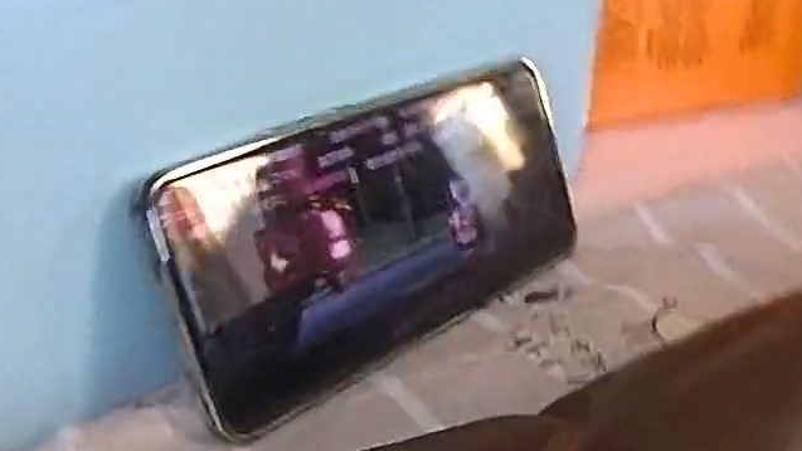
range to the phone:
259 mm
required jaw opening for the phone:
70 mm
